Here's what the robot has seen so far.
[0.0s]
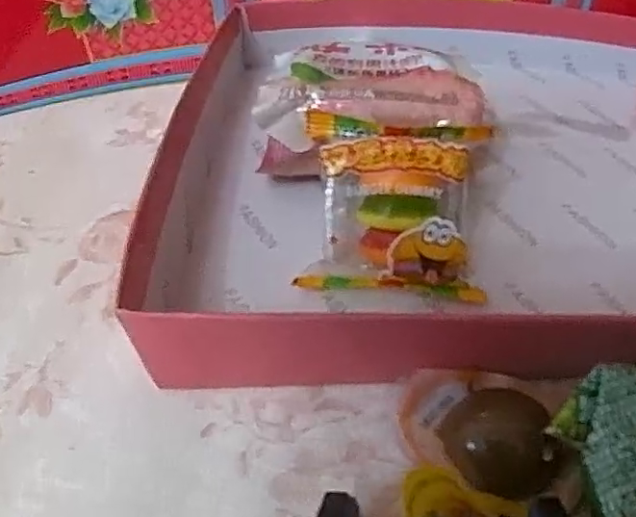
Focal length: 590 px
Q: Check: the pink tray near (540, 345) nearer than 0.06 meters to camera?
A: No
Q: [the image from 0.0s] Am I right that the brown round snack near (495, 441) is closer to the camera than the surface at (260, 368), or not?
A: Yes
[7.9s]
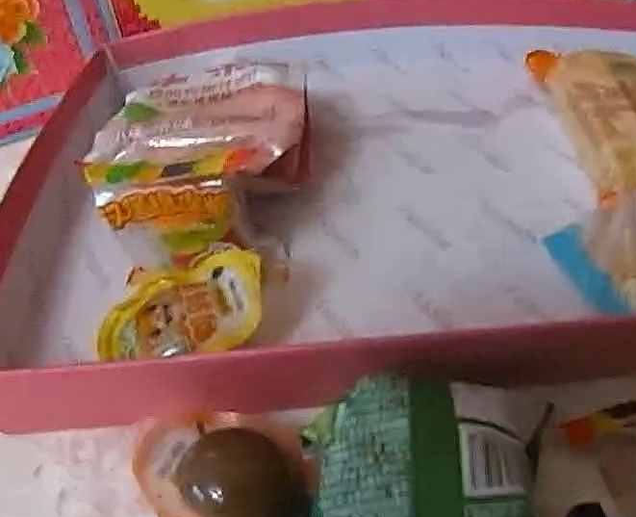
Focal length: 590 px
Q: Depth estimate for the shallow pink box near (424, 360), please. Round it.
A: 0.12 meters
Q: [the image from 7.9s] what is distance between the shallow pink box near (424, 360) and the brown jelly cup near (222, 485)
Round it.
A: 0.05 meters
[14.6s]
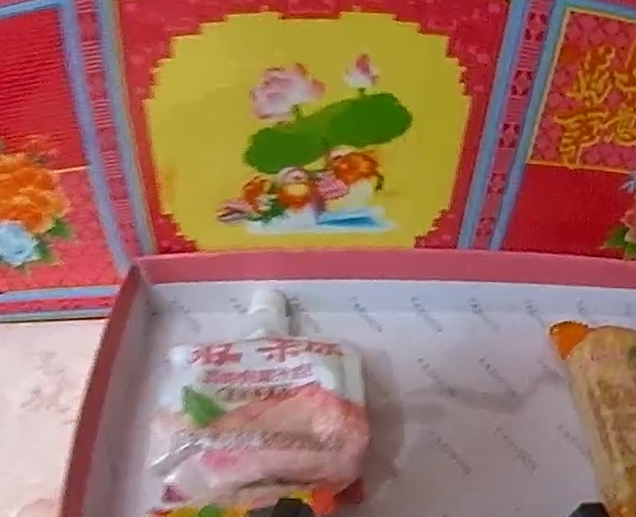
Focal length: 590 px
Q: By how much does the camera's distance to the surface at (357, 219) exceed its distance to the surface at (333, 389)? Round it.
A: 0.05 meters
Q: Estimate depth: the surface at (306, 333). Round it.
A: 0.25 meters
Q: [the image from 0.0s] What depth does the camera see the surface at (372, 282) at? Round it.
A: 0.16 meters
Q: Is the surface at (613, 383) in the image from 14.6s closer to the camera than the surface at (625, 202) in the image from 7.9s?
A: No
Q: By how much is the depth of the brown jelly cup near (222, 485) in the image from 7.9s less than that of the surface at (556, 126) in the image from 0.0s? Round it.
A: 0.10 meters
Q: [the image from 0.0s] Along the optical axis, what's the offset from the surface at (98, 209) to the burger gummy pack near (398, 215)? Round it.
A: -0.05 meters
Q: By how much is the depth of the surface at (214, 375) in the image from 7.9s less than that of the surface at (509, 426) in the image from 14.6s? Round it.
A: 0.09 meters
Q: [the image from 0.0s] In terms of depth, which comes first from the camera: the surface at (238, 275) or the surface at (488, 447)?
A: The surface at (488, 447)
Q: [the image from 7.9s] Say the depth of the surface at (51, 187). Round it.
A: 0.20 meters
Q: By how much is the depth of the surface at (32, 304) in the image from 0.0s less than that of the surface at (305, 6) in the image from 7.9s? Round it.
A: 0.06 meters
